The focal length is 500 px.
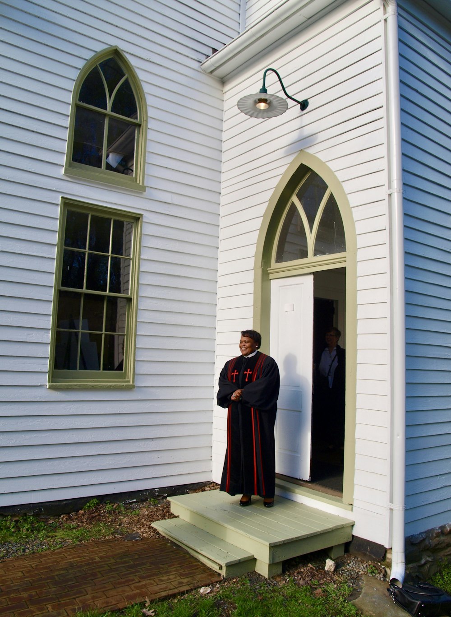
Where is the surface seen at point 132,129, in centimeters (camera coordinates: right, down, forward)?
(-117, -227, 638)

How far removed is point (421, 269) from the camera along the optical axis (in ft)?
16.2

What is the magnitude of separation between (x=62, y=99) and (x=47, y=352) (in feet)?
9.41

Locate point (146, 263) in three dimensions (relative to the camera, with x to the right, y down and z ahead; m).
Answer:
(-0.98, -0.55, 6.25)

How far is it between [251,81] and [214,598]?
19.6ft

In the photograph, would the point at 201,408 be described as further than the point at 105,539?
Yes

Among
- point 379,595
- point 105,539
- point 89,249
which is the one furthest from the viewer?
point 89,249

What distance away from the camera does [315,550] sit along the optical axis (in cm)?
442

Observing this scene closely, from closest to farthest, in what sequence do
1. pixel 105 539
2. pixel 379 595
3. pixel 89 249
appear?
pixel 379 595, pixel 105 539, pixel 89 249

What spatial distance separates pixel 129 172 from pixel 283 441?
376 cm

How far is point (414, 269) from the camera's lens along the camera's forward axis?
486 centimetres

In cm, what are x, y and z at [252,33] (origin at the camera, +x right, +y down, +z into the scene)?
(33, -337, 617)

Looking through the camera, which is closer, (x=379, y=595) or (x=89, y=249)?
(x=379, y=595)

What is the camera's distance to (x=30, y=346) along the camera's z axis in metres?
5.32

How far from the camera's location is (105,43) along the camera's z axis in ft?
20.0

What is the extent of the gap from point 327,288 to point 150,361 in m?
3.90

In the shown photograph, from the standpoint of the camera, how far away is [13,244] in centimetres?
529

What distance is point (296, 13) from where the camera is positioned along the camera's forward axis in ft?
18.7

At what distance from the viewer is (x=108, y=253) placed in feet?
19.8

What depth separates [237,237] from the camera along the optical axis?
661cm

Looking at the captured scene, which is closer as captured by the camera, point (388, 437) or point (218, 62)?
point (388, 437)

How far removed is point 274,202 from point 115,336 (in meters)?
2.49

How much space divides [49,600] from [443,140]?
5.61 metres
